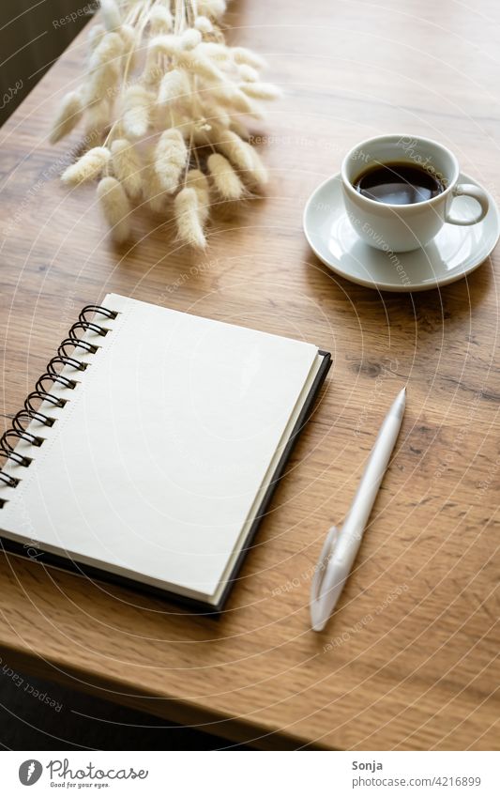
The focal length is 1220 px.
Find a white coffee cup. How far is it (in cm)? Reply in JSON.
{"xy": [413, 215], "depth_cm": 80.9}
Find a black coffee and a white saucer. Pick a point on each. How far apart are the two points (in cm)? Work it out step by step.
Black coffee: at (398, 184), depth: about 83.9 cm
White saucer: at (408, 264), depth: about 84.8 cm
Gap in the image plane: about 5.5 cm
Depth gap = 84.8 - 83.9 = 0.9 cm
Distance = sqrt(gap in the image plane^2 + depth gap^2) = sqrt(5.5^2 + 0.9^2) = 5.6 cm
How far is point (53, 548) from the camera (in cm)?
72.5
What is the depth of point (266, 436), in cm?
75.7
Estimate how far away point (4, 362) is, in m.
0.84
